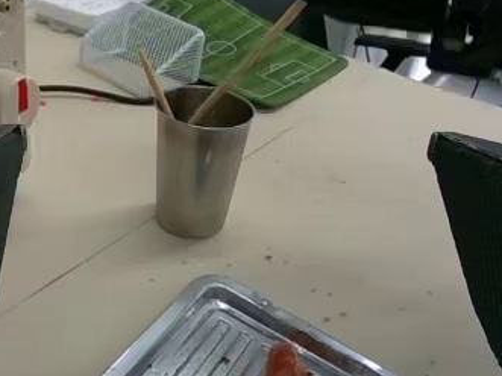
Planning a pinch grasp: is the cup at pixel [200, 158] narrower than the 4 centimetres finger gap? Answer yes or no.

no

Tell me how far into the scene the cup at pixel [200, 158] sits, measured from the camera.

approximately 0.367 metres

